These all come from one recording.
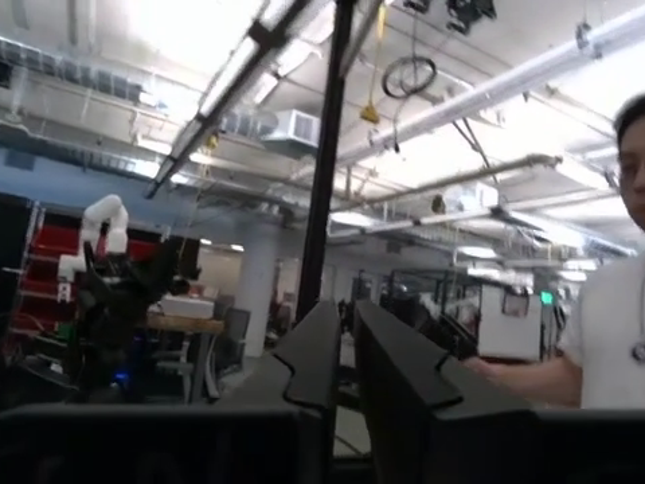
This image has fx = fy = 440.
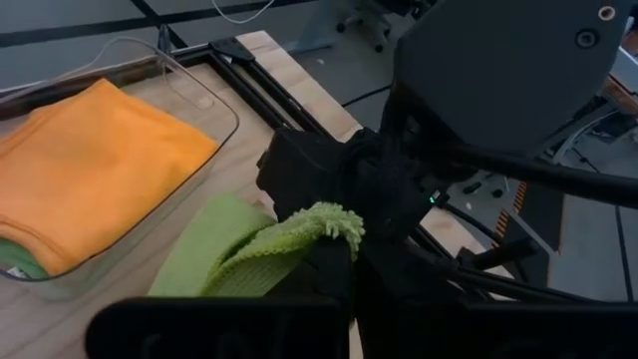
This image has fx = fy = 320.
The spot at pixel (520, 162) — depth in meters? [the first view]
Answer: 3.58m.
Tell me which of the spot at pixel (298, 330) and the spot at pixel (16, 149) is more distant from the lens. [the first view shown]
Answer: The spot at pixel (16, 149).
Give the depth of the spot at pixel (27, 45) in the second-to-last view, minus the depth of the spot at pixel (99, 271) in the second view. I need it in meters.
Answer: 2.73m.
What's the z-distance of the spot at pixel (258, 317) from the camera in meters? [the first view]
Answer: 4.87m.
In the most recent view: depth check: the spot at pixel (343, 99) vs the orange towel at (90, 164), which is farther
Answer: The spot at pixel (343, 99).
